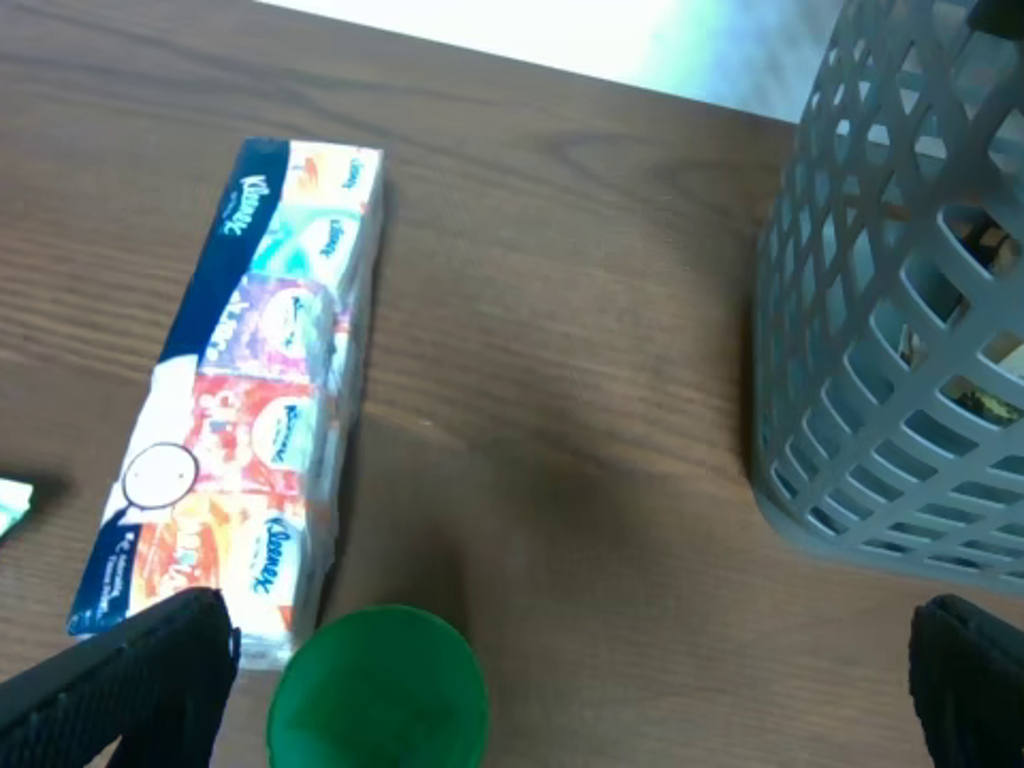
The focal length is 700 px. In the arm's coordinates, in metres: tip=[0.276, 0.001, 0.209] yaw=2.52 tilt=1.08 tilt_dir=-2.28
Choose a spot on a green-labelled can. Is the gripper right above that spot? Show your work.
Green-labelled can: pixel (382, 700)
Going straight down, the gripper lands: below the picture
Error right in the picture ≈ -0.033 m
Error up in the picture ≈ 0.015 m
Picture right, in the arm's axes = (cos(yaw), sin(yaw)) = (cos(2.52), sin(2.52)) = (-0.813, 0.582)
Picture up, in the arm's axes = (-sin(yaw), cos(yaw)) = (-0.582, -0.813)
Move = error right × picture right + error up × picture up = -0.033 × (-0.813, 0.582) + 0.015 × (-0.582, -0.813) = (0.018, -0.031) m
New position = tip + move = (0.276, 0.001) + (0.018, -0.031) = (0.294, -0.030) m
Distance to move = √(0.018² + (-0.031)²) = 0.036 m
Lined up (within 0.02 m)? 0.036 ≥ 0.02, so no
